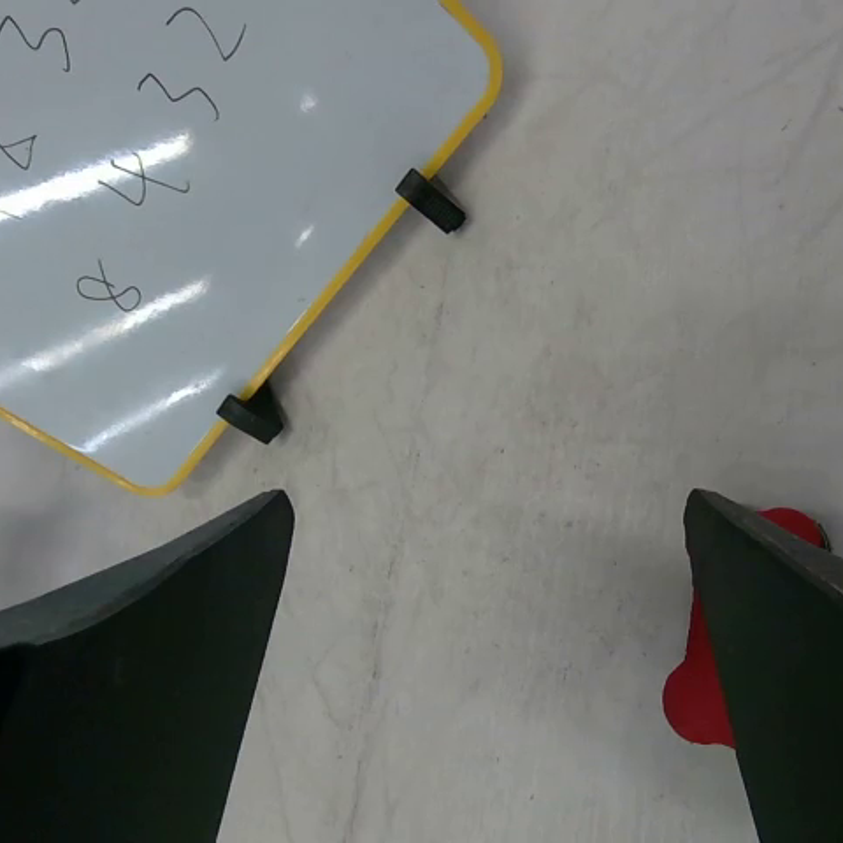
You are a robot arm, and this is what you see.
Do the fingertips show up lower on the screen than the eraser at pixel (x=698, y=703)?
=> no
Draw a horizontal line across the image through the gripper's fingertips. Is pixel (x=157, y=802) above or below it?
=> below
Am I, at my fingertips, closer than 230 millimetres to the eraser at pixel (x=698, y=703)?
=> yes
